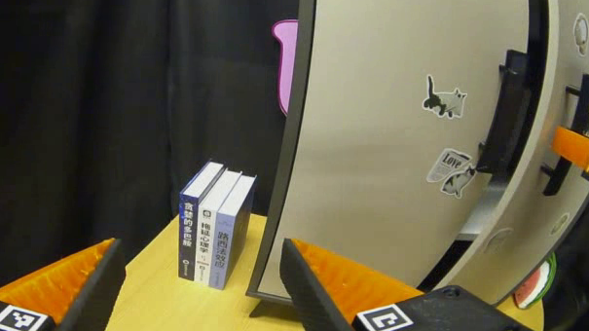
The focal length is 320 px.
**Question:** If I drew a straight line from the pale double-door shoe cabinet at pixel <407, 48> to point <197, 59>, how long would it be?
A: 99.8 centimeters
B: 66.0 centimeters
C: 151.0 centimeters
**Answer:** B: 66.0 centimeters

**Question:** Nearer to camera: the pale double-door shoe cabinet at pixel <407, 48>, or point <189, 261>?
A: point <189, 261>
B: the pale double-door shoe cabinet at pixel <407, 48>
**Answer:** B: the pale double-door shoe cabinet at pixel <407, 48>

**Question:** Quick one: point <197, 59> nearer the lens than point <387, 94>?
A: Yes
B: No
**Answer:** B: No

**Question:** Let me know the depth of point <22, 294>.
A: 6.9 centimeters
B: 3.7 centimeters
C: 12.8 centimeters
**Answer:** A: 6.9 centimeters

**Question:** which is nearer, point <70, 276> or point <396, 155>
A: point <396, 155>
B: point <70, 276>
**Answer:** B: point <70, 276>

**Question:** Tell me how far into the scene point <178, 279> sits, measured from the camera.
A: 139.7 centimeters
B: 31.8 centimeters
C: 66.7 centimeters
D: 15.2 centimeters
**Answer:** C: 66.7 centimeters

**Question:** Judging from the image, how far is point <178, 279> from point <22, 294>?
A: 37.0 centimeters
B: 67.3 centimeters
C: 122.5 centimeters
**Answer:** B: 67.3 centimeters

